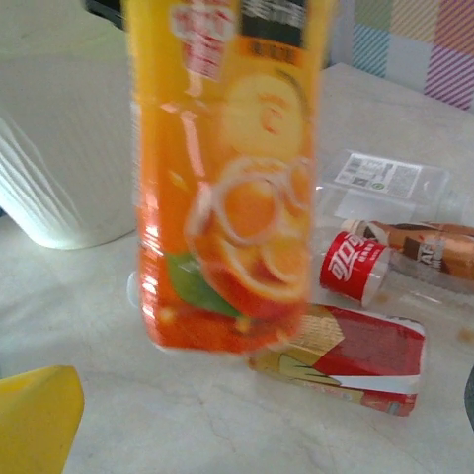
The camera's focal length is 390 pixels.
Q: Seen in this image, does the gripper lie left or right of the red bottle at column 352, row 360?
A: Left.
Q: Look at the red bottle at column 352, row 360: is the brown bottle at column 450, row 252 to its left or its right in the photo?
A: Right.
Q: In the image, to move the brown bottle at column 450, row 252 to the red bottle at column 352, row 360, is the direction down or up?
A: Down.
